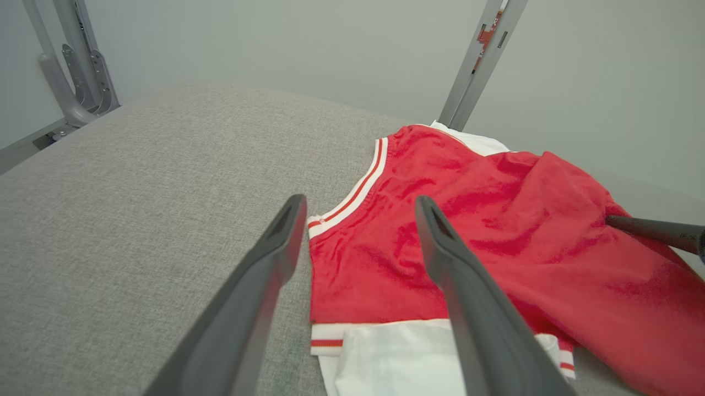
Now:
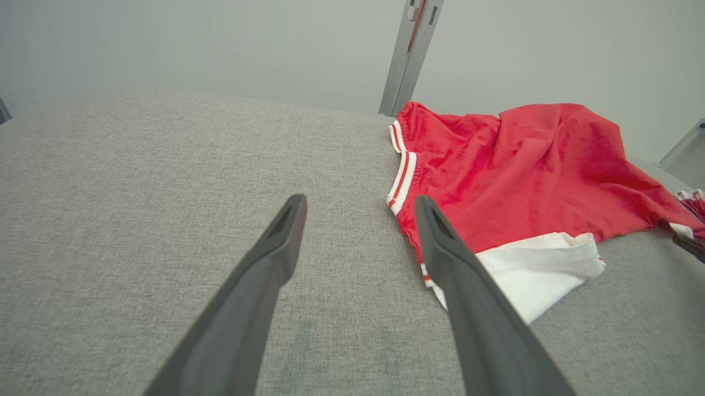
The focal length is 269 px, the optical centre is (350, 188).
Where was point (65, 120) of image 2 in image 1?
[188, 103]
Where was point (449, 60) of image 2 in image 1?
[512, 84]
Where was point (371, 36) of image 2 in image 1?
[439, 55]
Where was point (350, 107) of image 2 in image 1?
[407, 119]
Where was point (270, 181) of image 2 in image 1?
[355, 172]
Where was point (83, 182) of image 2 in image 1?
[211, 153]
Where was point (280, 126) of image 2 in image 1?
[359, 128]
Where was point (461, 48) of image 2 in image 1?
[526, 73]
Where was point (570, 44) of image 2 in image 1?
[642, 79]
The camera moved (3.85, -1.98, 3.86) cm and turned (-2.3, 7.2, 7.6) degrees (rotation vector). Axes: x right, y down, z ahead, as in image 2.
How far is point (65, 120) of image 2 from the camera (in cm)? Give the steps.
In image 1: (188, 103)
Lens distortion: too large to triangulate
Depth by eye ≈ 26.8 cm
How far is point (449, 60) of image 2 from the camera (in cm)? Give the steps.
In image 1: (512, 84)
Lens distortion: small
Corrected for the turn = (512, 84) rotated by (2.3, -7.2, -7.6) degrees = (457, 61)
Disparity in x = 457 - 449 = 8 px, too small to triangulate
Depth by eye ≈ 64.2 cm
